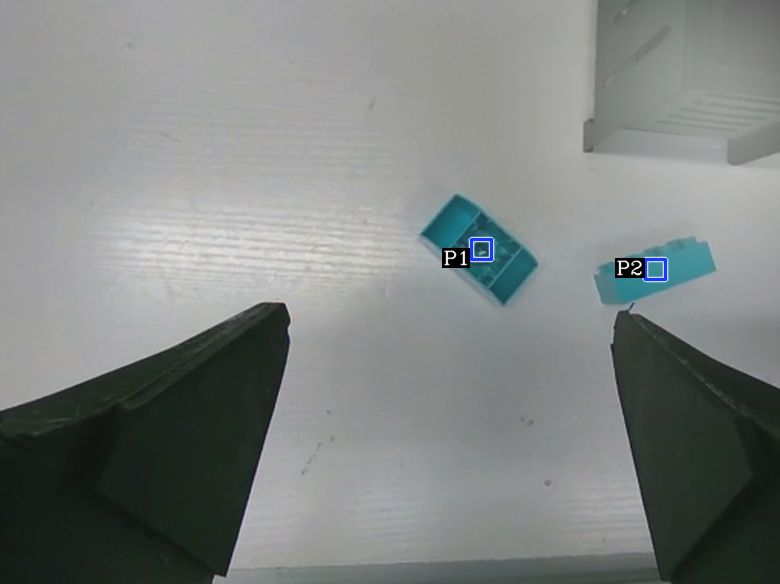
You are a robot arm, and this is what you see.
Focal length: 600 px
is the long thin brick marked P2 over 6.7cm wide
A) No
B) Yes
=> A) No
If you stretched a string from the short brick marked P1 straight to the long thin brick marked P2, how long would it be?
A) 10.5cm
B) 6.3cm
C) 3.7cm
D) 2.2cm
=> A) 10.5cm
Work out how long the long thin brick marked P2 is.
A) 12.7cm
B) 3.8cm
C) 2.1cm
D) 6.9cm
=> D) 6.9cm
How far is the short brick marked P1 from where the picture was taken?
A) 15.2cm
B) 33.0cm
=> B) 33.0cm
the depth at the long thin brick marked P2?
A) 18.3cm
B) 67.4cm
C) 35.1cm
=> C) 35.1cm
